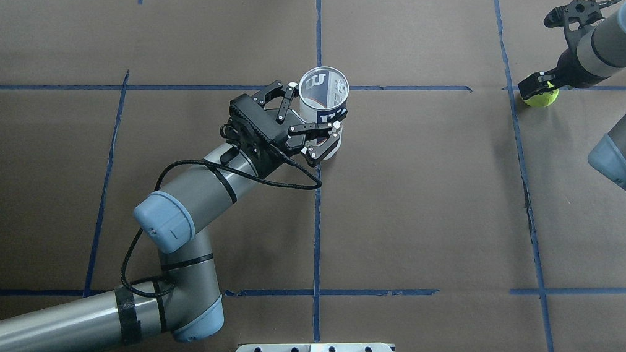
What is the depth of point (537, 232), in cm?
79.2
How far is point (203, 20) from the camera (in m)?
0.952
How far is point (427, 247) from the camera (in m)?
0.788
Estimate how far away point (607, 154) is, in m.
0.591
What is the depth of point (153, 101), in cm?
88.6
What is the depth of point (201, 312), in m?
0.608
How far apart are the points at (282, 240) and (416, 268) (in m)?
0.245
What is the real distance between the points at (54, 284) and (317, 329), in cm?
46.4
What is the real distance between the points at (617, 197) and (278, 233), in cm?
64.5
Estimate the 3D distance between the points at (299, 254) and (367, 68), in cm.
40.3
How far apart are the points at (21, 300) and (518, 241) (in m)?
0.879
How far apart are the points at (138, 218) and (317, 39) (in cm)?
55.4
